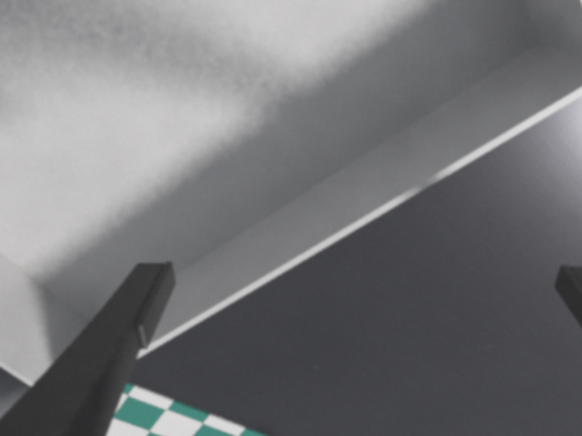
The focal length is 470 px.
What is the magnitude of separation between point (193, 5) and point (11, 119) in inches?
2.84

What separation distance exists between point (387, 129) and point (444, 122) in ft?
0.067

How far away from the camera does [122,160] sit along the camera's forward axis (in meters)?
0.162

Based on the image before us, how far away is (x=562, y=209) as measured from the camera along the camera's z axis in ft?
0.566

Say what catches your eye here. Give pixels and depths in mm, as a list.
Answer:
- tray (219, 97): 149 mm

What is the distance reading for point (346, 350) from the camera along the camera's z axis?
21.3 cm

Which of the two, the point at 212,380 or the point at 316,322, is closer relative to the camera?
the point at 316,322

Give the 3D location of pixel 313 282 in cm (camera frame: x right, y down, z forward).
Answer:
(1.0, 2.6, 19.3)

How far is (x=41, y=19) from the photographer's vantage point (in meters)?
0.138

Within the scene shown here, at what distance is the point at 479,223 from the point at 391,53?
0.076m

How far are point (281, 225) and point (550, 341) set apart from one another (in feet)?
0.462

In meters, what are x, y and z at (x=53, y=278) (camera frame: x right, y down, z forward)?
(-0.093, 0.024, 0.190)

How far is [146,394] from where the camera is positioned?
22.9 cm

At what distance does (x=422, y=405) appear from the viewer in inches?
9.19

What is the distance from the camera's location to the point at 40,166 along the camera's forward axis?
16.4 centimetres

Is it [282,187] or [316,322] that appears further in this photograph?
[316,322]

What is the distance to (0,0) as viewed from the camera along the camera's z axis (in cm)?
13.6
